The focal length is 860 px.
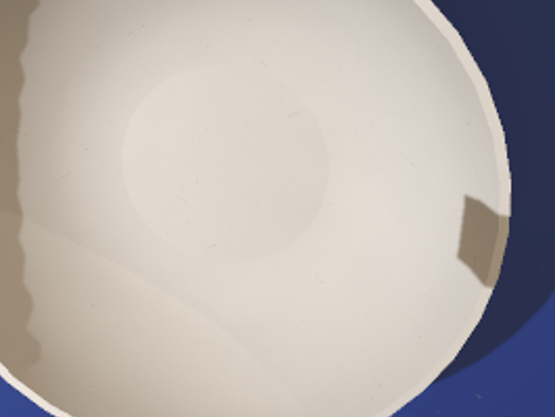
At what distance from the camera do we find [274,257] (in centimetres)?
29.6

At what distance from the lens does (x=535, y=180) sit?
286mm

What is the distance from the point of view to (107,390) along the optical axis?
10.99 inches

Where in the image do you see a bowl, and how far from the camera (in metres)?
(207, 180), 0.286 metres

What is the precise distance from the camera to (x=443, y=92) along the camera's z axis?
0.797 ft
